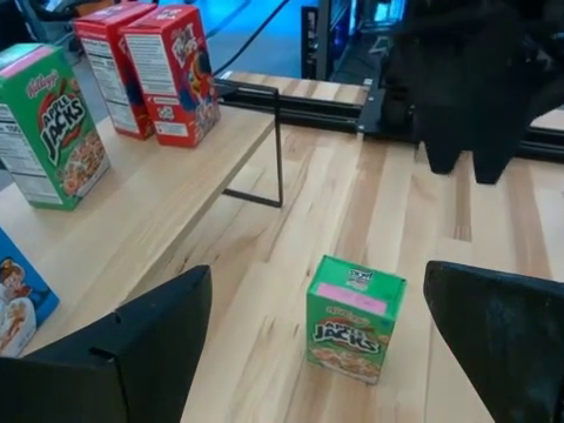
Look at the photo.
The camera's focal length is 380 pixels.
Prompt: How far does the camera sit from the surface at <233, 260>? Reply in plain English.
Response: That's 49.3 centimeters.

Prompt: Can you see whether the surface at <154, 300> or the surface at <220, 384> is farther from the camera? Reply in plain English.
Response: The surface at <220, 384> is deeper.

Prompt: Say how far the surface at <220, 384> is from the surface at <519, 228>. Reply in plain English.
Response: My estimate is 44.4 centimeters.

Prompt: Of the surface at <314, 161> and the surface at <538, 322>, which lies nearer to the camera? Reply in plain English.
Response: It looks like the surface at <538, 322> is nearer.

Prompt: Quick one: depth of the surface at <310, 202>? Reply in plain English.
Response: The surface at <310, 202> sits about 57.3 centimeters away.

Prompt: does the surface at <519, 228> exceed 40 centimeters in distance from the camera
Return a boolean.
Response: true

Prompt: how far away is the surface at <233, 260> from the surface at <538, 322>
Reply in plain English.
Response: About 44.3 centimeters, straight-line.

